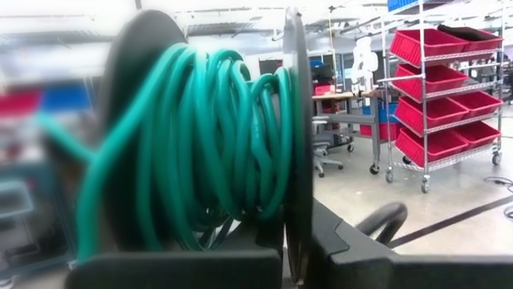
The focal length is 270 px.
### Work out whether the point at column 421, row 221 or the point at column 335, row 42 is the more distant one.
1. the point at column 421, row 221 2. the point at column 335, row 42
2.

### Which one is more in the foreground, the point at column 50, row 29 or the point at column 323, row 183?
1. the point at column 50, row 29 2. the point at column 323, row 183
2.

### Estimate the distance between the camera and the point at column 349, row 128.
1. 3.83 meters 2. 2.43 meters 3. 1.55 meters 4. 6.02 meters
1.

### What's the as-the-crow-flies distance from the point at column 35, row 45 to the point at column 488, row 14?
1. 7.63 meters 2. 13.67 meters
1.

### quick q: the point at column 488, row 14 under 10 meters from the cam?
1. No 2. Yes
2.

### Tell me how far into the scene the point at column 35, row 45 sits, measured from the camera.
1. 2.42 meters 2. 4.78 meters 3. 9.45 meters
2.

